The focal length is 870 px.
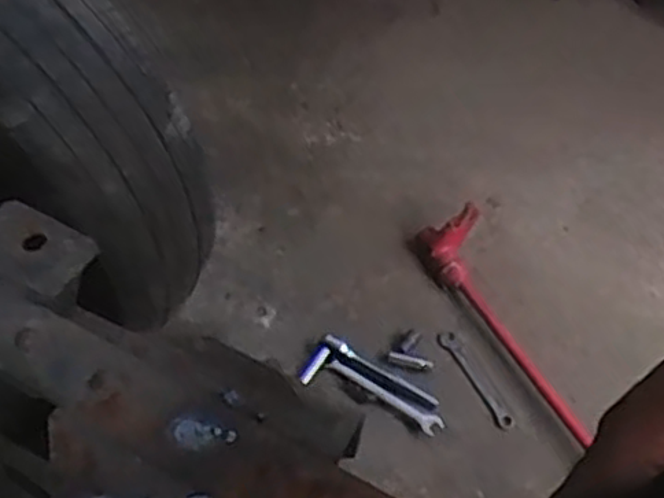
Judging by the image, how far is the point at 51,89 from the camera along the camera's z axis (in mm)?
738

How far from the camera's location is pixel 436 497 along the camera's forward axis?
44.72 inches

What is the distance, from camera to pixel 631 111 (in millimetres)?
1612

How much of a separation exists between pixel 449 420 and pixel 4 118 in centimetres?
71.7

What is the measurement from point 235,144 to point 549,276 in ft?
1.81

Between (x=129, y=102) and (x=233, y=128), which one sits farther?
(x=233, y=128)

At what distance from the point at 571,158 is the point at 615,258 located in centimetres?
21.8

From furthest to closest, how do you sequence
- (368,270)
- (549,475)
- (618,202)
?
(618,202)
(368,270)
(549,475)

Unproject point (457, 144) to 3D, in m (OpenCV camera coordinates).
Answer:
(0.220, -0.183, 1.527)

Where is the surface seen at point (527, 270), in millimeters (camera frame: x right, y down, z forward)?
(305, 34, 1357)

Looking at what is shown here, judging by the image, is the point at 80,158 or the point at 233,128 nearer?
the point at 80,158

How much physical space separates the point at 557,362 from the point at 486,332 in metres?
0.11

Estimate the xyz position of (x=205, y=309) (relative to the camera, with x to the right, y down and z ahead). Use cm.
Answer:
(-18.1, 8.6, 125.3)

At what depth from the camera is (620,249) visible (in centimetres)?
139.9

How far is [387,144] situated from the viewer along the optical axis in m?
1.51

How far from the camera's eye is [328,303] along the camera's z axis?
1281mm

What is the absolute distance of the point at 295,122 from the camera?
1519 millimetres

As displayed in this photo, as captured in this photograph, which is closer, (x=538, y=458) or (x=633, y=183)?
(x=538, y=458)

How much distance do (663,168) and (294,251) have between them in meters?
0.67

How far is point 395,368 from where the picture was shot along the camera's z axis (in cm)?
122.9

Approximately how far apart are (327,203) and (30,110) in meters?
0.73

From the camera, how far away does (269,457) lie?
1.553 feet

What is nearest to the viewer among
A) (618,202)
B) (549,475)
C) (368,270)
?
(549,475)
